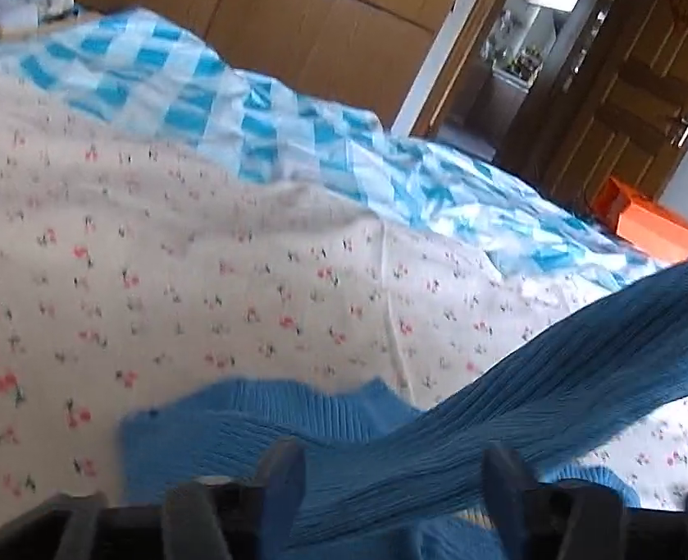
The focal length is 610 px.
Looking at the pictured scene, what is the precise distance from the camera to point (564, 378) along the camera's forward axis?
0.581 feet

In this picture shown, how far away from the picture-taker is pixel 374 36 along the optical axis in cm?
223.9

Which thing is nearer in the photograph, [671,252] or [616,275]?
[616,275]

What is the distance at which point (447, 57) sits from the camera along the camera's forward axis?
275.4cm

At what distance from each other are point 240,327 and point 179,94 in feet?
1.798

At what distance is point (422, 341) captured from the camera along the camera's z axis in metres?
0.496

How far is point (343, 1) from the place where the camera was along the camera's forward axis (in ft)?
7.047

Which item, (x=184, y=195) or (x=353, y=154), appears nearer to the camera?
(x=184, y=195)

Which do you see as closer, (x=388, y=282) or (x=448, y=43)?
(x=388, y=282)

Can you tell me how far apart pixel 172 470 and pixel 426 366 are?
252mm

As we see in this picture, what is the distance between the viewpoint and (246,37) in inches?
84.94

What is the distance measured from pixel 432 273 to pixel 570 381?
39.8 centimetres

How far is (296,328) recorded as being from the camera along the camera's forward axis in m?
0.442

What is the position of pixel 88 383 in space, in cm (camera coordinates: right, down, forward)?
(-13.4, 5.2, 29.7)

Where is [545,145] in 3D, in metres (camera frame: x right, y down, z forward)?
(1.194, -0.813, 3.459)

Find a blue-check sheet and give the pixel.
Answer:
(159,77)

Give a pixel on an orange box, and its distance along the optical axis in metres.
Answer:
(651, 221), 1.260 metres

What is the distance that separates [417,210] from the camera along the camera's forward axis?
0.821 metres

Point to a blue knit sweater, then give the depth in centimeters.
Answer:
(192,438), 27.0 centimeters

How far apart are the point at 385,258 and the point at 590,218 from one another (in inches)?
39.86

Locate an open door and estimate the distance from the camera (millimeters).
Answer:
(659, 102), 2553 millimeters
